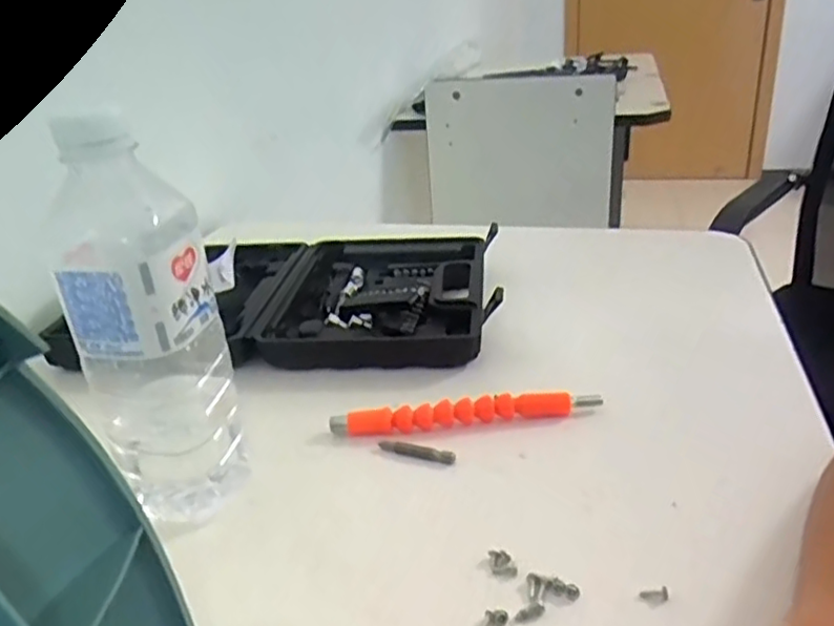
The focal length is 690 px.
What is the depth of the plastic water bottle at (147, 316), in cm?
34.9
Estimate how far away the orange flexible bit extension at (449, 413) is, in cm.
43.7
